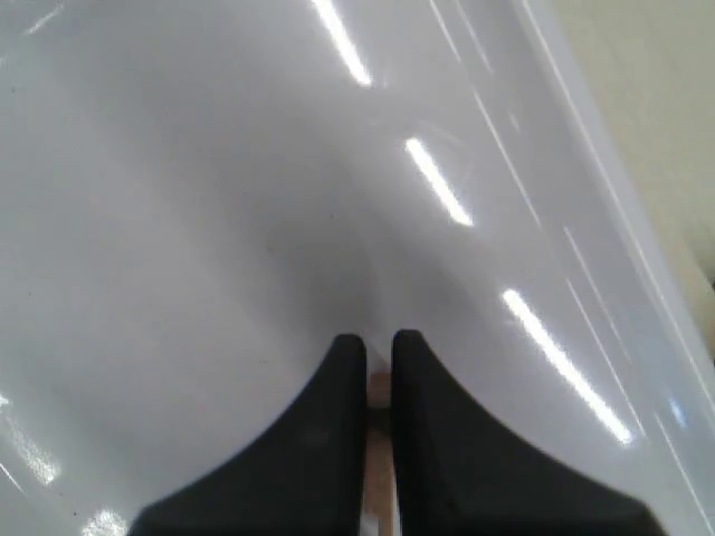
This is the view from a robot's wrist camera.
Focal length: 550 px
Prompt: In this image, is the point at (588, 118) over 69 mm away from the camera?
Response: yep

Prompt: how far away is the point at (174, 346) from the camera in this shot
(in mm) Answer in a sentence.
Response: From the viewpoint of this photo, the point at (174, 346) is 144 mm away.

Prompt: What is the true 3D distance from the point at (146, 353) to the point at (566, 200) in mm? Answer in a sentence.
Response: The point at (146, 353) and the point at (566, 200) sit about 113 mm from each other.

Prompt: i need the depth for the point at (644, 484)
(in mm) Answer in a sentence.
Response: The estimated depth of the point at (644, 484) from the camera is 152 mm.

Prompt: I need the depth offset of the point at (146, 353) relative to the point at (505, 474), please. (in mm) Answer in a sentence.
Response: The point at (146, 353) sits deeper in the scene than the point at (505, 474), by 81 mm.

